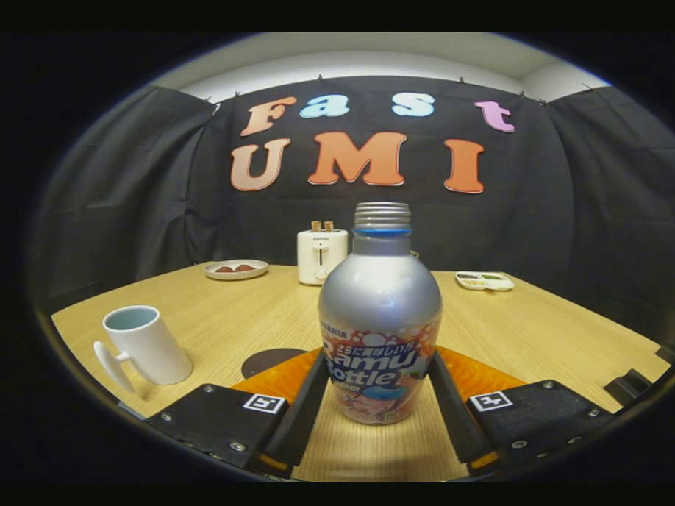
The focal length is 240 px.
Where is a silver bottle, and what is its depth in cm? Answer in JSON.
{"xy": [380, 317], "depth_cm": 10.3}
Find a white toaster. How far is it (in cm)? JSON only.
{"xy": [322, 255], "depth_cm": 62.3}
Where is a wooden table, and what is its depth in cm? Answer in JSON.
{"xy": [541, 338], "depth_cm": 29.4}
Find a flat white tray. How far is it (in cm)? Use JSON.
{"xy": [484, 280], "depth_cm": 62.4}
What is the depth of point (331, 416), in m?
0.159
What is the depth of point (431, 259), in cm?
85.9
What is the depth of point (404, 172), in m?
0.827
